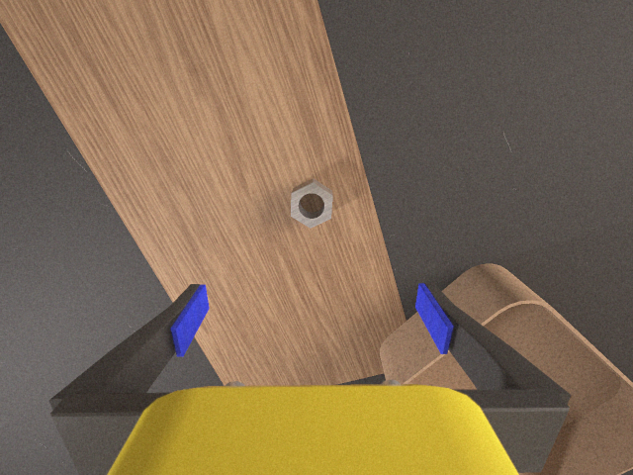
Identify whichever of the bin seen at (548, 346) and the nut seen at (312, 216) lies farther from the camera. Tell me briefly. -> My answer is the bin.
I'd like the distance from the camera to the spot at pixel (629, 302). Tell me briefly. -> 0.278 meters from the camera.
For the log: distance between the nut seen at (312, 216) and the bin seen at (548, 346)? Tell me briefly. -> They're about 0.272 meters apart.
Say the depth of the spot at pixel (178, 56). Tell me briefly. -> Looks like 0.208 meters.
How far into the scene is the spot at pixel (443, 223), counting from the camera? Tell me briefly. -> 0.251 meters from the camera.
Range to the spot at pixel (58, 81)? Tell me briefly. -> It's 0.215 meters away.
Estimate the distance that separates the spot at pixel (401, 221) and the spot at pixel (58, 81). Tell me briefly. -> Straight line: 0.280 meters.
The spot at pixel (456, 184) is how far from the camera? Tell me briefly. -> The camera is 0.239 meters from the spot at pixel (456, 184).
